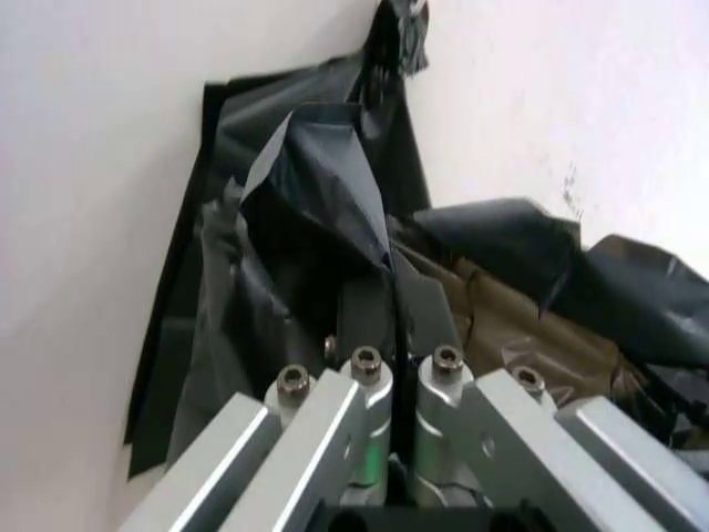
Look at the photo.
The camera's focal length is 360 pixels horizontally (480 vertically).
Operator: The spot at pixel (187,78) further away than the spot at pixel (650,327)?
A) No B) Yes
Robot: B) Yes
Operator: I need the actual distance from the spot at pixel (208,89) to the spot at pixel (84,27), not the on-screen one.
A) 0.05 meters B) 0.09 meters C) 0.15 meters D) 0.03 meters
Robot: B) 0.09 meters
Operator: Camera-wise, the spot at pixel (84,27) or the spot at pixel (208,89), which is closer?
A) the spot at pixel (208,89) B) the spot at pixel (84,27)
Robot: B) the spot at pixel (84,27)
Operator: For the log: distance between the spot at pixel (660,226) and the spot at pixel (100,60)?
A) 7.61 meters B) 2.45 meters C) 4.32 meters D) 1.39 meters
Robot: D) 1.39 meters
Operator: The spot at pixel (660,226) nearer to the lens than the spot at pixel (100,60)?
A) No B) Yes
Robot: A) No
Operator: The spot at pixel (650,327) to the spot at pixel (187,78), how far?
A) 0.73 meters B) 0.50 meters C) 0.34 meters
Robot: C) 0.34 meters
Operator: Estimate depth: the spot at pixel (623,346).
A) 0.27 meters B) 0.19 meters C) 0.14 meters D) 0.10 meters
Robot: B) 0.19 meters
